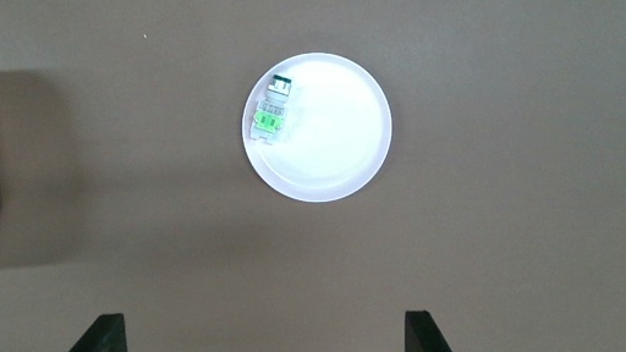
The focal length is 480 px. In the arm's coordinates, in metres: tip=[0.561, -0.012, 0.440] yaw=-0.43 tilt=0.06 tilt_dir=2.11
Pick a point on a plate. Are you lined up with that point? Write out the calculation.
Plate: at (331, 146)
Spot straight below the gripper: (302, 166)
Gap right in the image ≈ 0.038 m
Gap up in the image ≈ 0.026 m
Image right, in the arm's axes = (cos(yaw), sin(yaw)) = (cos(-0.43), sin(-0.43)) = (0.909, -0.417)
Image up, in the arm's axes = (-sin(yaw), cos(yaw)) = (0.417, 0.909)
Move = gap right * image right + gap up * image up = 0.038 * (0.909, -0.417) + 0.026 * (0.417, 0.909) = (0.045, 0.008) m
Goal = tip + move = (0.561, -0.012) + (0.045, 0.008) = (0.606, -0.004) m
Distance to move = sqrt(0.045^2 + 0.008^2) = 0.046 m
Lined up (within 0.02 m)? 0.046 >= 0.02, so no
